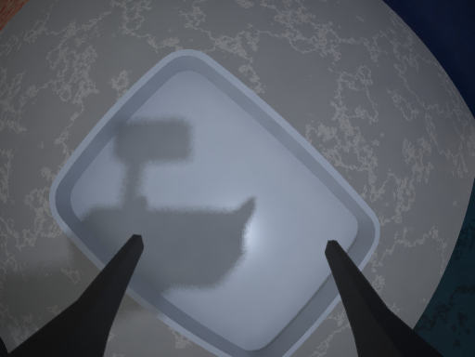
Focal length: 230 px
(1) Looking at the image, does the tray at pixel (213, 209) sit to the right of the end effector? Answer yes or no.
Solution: No
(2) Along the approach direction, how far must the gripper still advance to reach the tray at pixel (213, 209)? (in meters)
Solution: 0.091 meters
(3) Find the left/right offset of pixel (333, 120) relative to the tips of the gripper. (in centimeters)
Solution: 10.3 centimeters right
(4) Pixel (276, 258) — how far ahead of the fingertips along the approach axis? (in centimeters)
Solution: 7.8 centimeters
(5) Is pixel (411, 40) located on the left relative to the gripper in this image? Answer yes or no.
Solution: No
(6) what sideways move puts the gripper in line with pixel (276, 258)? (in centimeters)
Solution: 3.8 centimeters right
